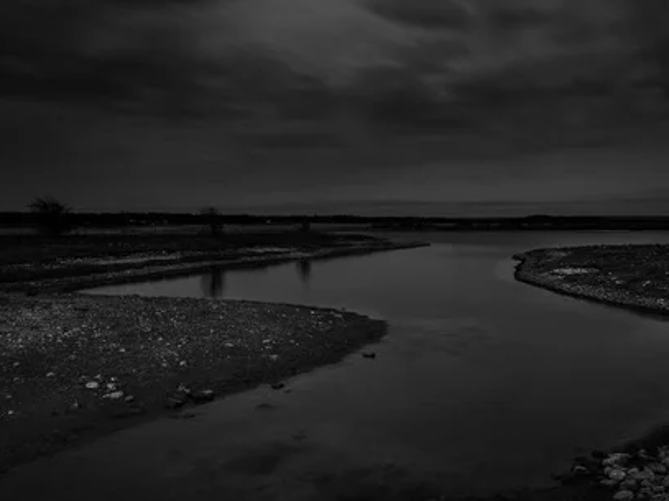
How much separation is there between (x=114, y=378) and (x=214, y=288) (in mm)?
27788

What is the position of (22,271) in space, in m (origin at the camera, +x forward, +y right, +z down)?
(49.44, -25.90, 1.78)

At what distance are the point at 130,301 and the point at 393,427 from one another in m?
21.5

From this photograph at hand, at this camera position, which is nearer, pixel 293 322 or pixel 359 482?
pixel 359 482

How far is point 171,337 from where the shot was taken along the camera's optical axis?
21.7m

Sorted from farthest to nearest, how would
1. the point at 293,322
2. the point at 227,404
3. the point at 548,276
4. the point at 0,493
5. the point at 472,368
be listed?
the point at 548,276
the point at 293,322
the point at 472,368
the point at 227,404
the point at 0,493

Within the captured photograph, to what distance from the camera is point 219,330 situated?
23.2 m

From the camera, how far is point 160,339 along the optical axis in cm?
2139

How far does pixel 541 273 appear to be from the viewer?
167 feet

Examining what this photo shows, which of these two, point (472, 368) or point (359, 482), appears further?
point (472, 368)

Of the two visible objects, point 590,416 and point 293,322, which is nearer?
point 590,416

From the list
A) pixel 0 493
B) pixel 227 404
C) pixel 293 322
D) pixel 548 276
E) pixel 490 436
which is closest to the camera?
pixel 0 493

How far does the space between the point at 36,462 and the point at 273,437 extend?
189 inches

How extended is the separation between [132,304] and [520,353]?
19.4 m

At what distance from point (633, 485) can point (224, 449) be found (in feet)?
27.0

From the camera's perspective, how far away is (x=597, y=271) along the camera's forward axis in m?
47.4

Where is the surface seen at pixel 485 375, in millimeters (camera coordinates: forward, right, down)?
(18597, 5060, 4181)

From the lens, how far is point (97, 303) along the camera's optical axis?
30192mm

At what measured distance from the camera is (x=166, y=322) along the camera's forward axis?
24.5 meters

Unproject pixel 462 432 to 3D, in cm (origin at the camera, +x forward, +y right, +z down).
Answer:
(1338, 307, 437)

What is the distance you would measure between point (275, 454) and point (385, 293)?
96.0 ft

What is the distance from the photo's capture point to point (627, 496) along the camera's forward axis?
30.7 ft

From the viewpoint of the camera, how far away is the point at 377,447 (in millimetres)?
12645
